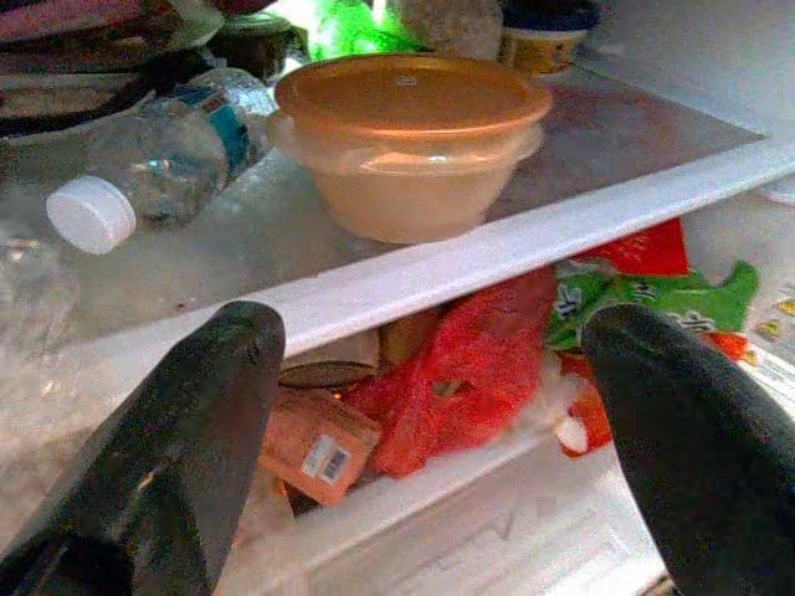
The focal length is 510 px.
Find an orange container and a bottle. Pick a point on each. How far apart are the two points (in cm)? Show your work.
Orange container: at (413, 142), depth ~ 19.7 cm
Bottle: at (162, 162), depth ~ 23.7 cm
Offset in the image plane ~ 11.7 cm
Depth offset = 23.7 - 19.7 = 4.0 cm
Distance = sqrt(offset in the image plane**2 + depth offset**2) = sqrt(11.7**2 + 4.0**2) = 12.4 cm
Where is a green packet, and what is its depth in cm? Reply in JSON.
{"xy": [702, 307], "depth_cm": 38.4}
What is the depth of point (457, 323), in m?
0.358
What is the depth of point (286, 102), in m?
0.215
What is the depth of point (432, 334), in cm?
35.9
